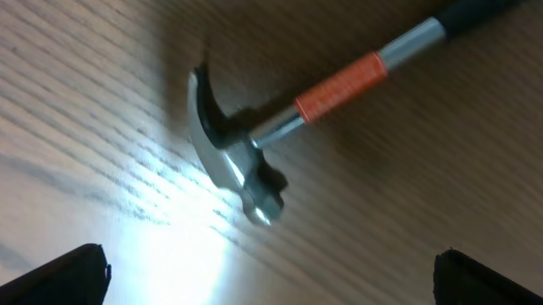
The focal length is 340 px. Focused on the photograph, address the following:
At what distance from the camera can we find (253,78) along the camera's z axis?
0.134 m

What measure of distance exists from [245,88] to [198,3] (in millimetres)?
36

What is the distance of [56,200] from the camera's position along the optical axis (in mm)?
148

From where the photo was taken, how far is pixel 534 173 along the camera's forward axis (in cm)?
15.3

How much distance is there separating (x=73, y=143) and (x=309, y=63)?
103mm

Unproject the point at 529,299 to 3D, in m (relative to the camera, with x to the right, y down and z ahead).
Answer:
(0.051, 0.029, 0.066)

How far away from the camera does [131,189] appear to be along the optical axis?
14.8cm

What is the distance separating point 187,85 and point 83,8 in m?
0.047

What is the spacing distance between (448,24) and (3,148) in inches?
7.26

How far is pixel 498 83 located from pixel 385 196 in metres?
0.067

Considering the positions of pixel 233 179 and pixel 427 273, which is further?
pixel 427 273

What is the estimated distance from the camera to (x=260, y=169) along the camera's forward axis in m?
0.148

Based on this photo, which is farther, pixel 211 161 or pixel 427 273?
pixel 427 273

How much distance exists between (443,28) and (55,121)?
0.157 m

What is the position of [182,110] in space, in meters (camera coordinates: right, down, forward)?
(-0.036, -0.017, 0.138)

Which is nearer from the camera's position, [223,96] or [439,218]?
[223,96]

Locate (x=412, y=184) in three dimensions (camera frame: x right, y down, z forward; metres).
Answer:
(0.064, 0.015, 0.152)

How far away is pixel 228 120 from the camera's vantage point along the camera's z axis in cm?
14.0

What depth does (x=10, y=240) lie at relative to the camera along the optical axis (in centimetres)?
15.4

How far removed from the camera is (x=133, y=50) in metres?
0.130

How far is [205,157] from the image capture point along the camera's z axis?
131mm
